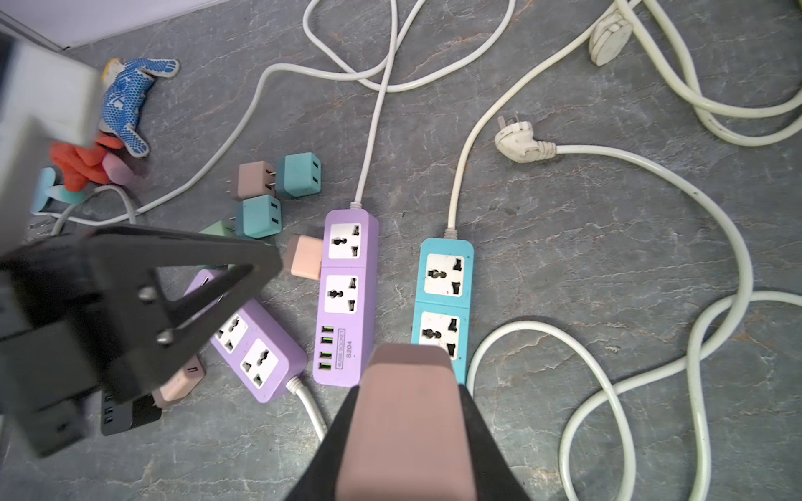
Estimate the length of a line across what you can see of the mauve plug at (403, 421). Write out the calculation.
Actual size ~ 2.7 cm
Edge pixels: (350, 421), (464, 422)
Size in pixels = sqrt((464 - 350)**2 + (422 - 421)**2) = 114 px
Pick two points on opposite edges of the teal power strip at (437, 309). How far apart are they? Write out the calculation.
Actual size ~ 4.8 cm
Edge pixels: (414, 308), (470, 311)
Size in pixels = sqrt((470 - 414)**2 + (311 - 308)**2) = 56 px
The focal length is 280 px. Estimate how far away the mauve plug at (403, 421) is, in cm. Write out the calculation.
Depth = focal length * actual size / size in pixels = 280 * 2.7 / 114 = 6.6 cm
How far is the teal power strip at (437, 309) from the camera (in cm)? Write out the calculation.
Depth = focal length * actual size / size in pixels = 280 * 4.8 / 56 = 24.0 cm
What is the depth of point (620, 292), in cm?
24.3
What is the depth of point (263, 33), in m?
0.418
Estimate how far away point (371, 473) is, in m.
0.054
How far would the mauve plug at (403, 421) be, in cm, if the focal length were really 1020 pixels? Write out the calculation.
Depth = focal length * actual size / size in pixels = 1020 * 2.7 / 114 = 24.2 cm
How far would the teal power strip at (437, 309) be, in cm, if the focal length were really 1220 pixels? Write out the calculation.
Depth = focal length * actual size / size in pixels = 1220 * 4.8 / 56 = 104.6 cm
